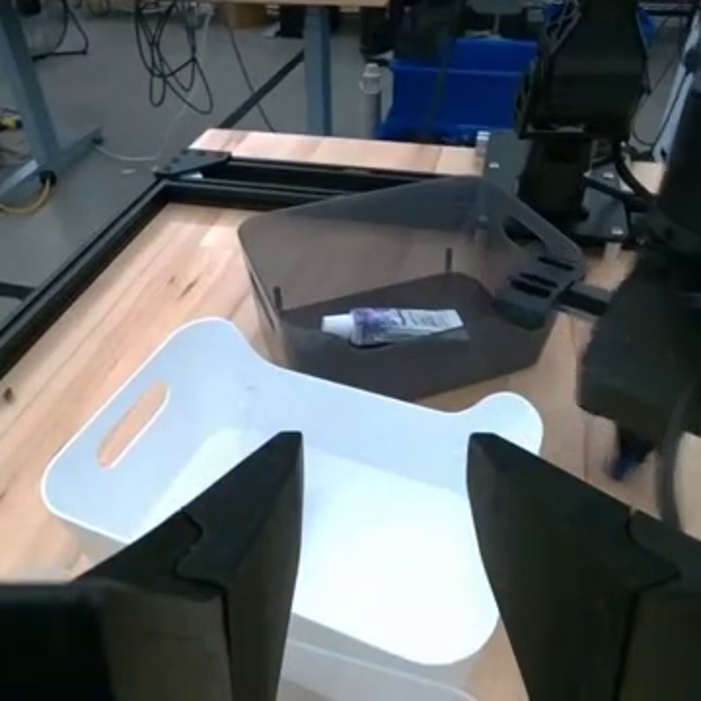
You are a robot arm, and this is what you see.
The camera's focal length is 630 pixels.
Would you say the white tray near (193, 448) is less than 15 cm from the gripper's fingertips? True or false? false
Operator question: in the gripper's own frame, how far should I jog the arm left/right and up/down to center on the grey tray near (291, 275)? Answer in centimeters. To center the grey tray near (291, 275) on the tool axis, the gripper moves 4.2 cm left and 4.7 cm down.
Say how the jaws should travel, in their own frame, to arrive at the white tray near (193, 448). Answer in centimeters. It's 9.1 cm left, 11.8 cm down and 22.6 cm forward.
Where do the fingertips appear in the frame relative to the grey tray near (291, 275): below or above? In the frame, the fingertips are below the grey tray near (291, 275).
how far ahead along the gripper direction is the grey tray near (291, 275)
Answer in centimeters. 35.9 cm along the approach axis.
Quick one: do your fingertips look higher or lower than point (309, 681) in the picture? In the picture, the fingertips appear higher than point (309, 681).
